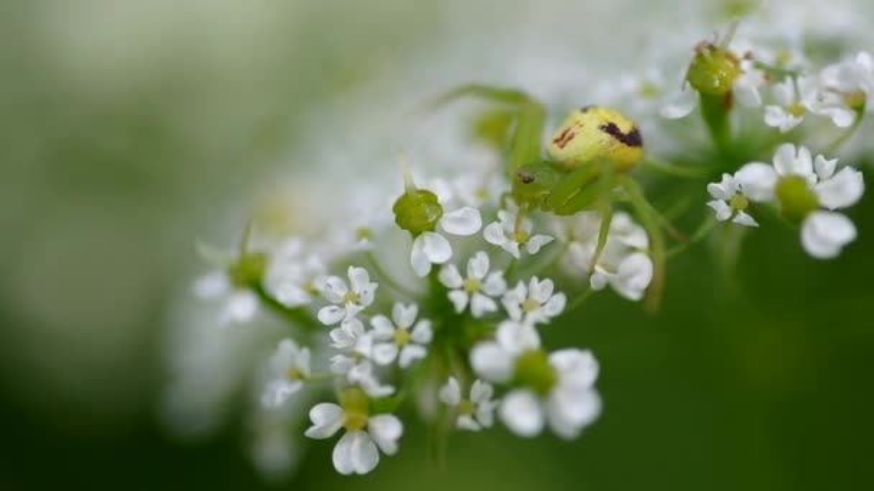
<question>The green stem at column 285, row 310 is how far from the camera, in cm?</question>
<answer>7.9 centimetres</answer>
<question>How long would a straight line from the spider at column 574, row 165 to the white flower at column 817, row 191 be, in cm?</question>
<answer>1.0 centimetres</answer>
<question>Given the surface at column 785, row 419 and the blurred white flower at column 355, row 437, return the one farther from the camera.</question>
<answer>the surface at column 785, row 419</answer>
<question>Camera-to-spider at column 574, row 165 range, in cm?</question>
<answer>7.2 centimetres</answer>
